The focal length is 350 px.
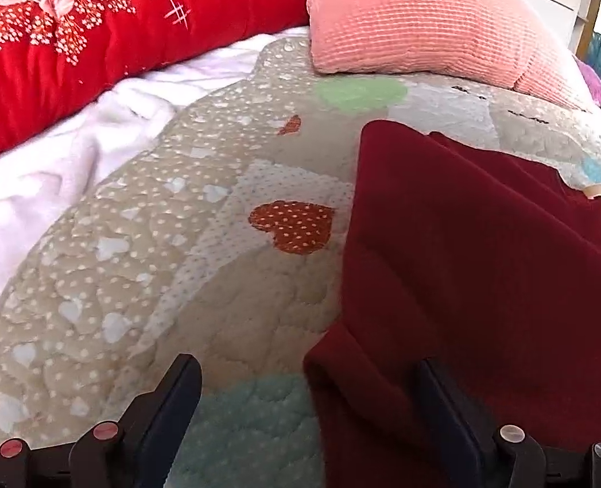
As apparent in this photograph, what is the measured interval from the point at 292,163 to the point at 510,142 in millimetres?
201

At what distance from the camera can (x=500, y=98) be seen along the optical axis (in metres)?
0.35

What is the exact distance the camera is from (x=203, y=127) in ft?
0.86

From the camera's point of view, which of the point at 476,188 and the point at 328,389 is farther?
the point at 476,188

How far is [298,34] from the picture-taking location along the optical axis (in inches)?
19.39

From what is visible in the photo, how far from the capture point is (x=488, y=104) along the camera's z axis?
32.1cm

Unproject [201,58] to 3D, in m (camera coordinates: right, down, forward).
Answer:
(-0.131, -0.249, 0.415)

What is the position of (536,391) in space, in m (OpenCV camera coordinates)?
(0.091, 0.054, 0.105)

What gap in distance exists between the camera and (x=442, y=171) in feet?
0.52

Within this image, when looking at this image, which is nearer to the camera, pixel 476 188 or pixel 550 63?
pixel 476 188

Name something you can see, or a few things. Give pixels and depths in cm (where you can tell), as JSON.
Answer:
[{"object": "dark red garment", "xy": [528, 268], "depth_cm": 12.8}, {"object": "pink cushion", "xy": [419, 10], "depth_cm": 30.2}, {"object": "quilted bedcover", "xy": [173, 268], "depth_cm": 16.4}, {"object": "bright red flowered duvet", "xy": [23, 39]}]

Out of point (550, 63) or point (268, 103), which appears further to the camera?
point (550, 63)

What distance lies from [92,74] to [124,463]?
34.7 cm

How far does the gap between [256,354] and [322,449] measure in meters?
0.05

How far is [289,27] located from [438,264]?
1.706 ft

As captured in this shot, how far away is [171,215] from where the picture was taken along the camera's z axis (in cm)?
19.0

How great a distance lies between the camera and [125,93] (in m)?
0.31

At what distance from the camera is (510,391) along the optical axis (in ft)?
0.35
